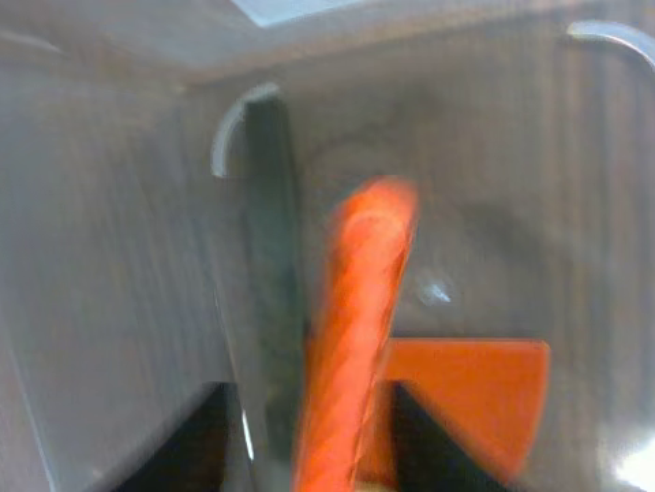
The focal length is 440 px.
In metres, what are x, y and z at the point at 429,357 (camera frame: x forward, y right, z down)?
(0.162, 0.037, 0.040)

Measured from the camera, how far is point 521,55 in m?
0.138

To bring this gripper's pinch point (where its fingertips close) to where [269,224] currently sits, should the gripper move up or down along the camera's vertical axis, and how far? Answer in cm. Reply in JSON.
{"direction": "up", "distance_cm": 4.2}

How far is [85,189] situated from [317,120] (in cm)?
10.2

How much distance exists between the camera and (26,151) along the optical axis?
182 millimetres

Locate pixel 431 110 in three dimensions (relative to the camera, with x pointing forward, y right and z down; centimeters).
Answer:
(14.7, 3.4, -4.5)

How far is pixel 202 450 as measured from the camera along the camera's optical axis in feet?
0.211

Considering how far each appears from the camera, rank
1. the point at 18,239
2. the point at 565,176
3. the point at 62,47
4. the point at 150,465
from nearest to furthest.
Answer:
the point at 150,465
the point at 565,176
the point at 62,47
the point at 18,239

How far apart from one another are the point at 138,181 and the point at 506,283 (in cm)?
14.4

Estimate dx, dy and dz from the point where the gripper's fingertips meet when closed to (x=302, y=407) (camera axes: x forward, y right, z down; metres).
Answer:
(0.087, -0.006, 0.033)

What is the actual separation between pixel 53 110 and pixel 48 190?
3.4 centimetres

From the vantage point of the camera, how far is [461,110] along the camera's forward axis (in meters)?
0.145

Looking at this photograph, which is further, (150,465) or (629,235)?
(629,235)

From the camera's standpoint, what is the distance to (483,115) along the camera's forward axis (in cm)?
14.4

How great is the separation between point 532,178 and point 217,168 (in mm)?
110

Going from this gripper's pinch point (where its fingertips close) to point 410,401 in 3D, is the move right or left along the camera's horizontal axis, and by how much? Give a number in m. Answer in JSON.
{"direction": "right", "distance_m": 0.019}

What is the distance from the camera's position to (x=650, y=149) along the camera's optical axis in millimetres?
137

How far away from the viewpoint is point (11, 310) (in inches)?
7.99

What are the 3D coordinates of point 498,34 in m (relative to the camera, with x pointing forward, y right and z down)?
(0.138, 0.053, -0.065)

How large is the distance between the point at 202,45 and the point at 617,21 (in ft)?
0.435

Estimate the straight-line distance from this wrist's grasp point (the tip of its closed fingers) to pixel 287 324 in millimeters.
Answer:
81

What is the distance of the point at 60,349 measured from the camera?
0.662 feet

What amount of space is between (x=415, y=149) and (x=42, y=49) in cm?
15.0

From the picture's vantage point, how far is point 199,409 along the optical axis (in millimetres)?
77

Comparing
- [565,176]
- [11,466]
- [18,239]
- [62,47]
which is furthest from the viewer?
[11,466]

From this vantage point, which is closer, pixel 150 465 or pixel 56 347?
pixel 150 465

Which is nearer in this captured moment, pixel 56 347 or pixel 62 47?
pixel 62 47
